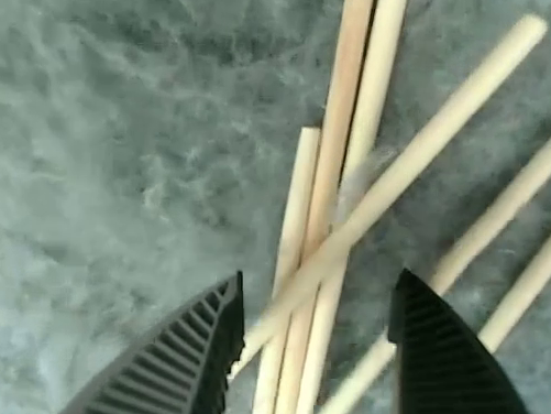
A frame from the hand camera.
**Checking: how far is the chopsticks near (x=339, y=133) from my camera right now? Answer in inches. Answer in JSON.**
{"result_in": 4.3}

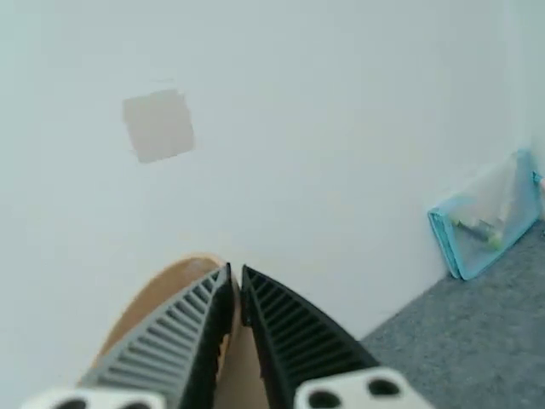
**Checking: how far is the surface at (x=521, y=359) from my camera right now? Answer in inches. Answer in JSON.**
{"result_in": 14.2}

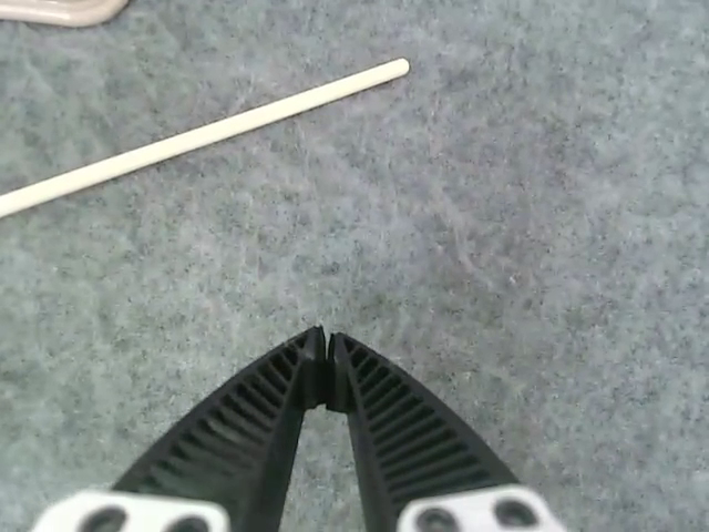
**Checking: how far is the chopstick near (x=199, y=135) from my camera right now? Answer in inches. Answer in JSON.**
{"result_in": 6.4}

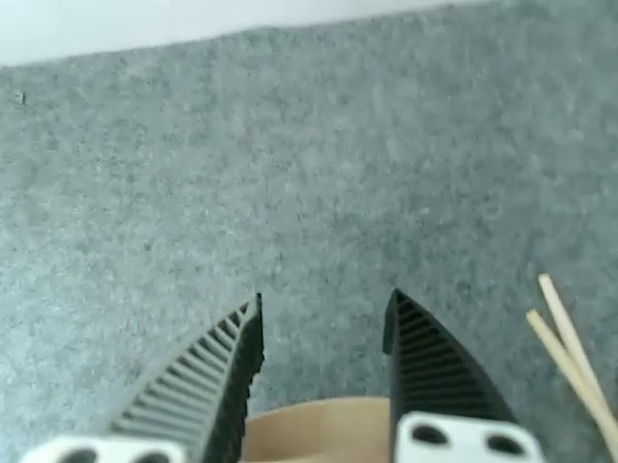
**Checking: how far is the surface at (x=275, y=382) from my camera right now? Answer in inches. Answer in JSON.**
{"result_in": 7.7}

